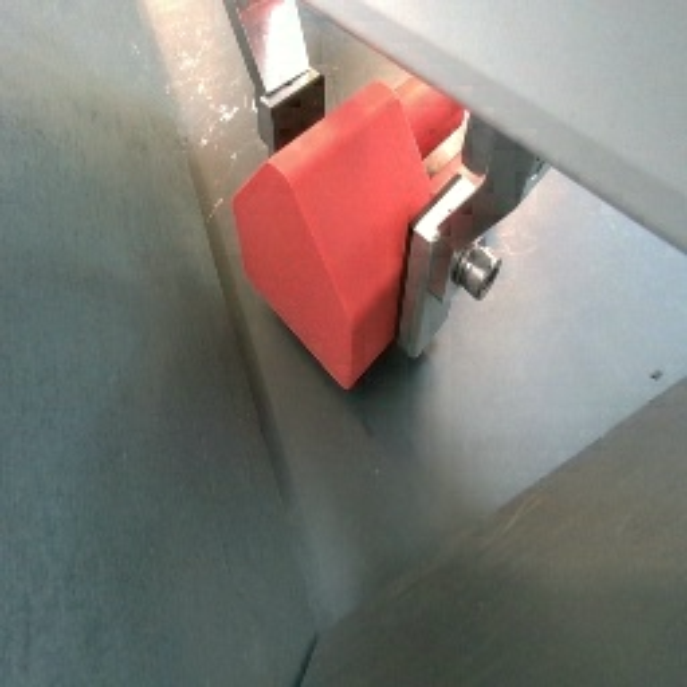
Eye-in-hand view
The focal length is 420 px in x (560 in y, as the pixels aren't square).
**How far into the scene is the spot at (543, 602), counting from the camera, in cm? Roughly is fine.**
8 centimeters

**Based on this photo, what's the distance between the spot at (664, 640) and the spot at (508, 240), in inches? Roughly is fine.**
5 inches

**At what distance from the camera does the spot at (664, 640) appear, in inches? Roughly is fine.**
3 inches

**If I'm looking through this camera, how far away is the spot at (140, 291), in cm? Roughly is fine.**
12 centimeters

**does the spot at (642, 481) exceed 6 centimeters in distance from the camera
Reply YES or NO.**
YES

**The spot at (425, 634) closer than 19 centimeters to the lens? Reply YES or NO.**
YES

